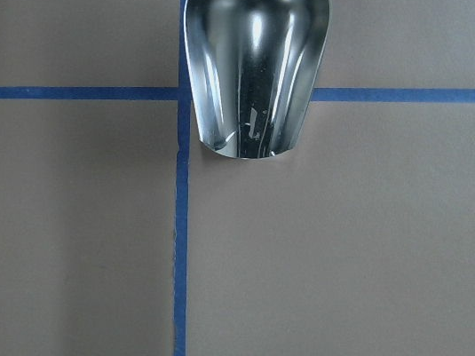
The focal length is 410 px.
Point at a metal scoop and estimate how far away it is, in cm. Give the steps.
Position in the image: (254, 52)
Opposite edges: (186, 47), (323, 47)
Apparent span = 323 - 186 = 137 px
Physical span ≈ 9.3 cm
Depth = focal length * physical span / apparent span = 410 * 9.3 / 137 = 27.8 cm
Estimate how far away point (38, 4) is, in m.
0.33
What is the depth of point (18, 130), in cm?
33.4
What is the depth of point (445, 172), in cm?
30.6
